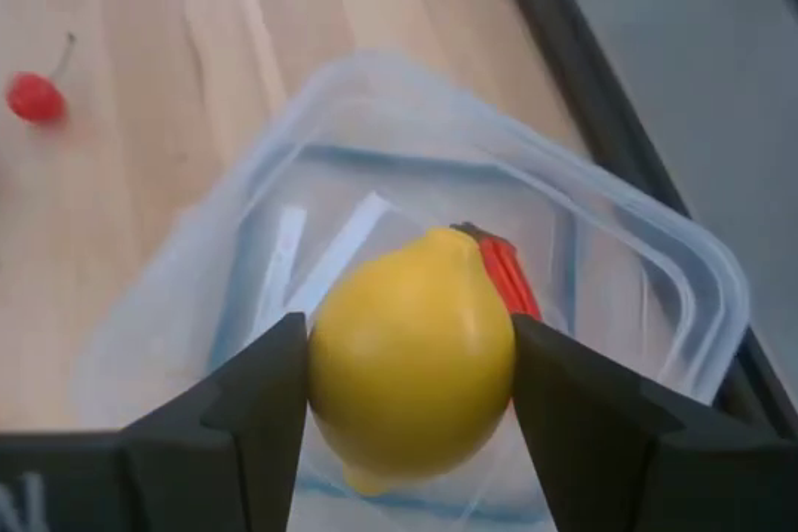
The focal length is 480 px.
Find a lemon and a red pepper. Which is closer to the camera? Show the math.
Lemon: at (410, 356), depth ≈ 8.4 cm
Red pepper: at (503, 274), depth ≈ 20.2 cm
Depths: 8.4 < 20.2
Answer: lemon
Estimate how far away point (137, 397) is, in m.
0.225
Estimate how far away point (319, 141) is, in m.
0.258
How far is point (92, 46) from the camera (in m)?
0.280
